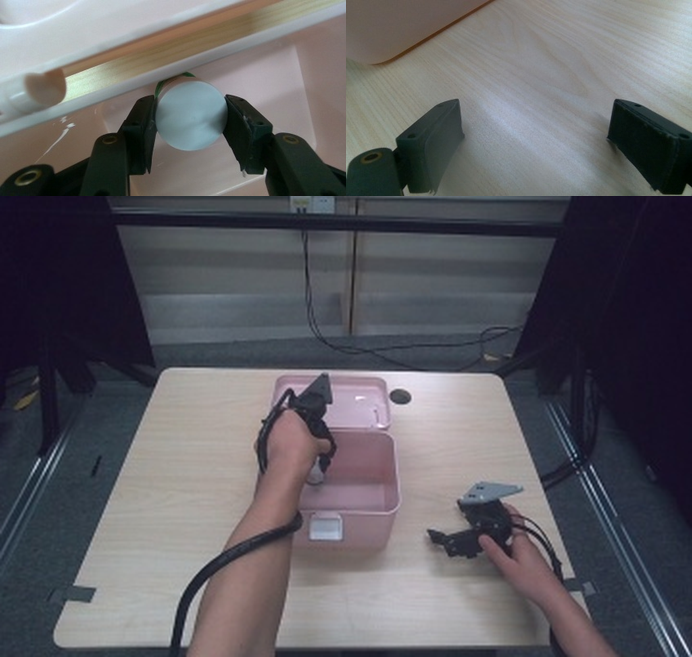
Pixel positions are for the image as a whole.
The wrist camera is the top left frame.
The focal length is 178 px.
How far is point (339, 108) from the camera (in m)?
0.16
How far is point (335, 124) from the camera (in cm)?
16.7
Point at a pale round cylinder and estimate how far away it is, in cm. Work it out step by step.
Pixel: (190, 123)
Edges: (156, 111), (227, 111)
Span in the image = 227 − 156 = 71 px
Real span ≈ 3.8 cm
Depth = focal length × real span ÷ span in the image = 178 × 3.8 ÷ 71 = 9.5 cm
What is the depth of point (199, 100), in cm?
9.2
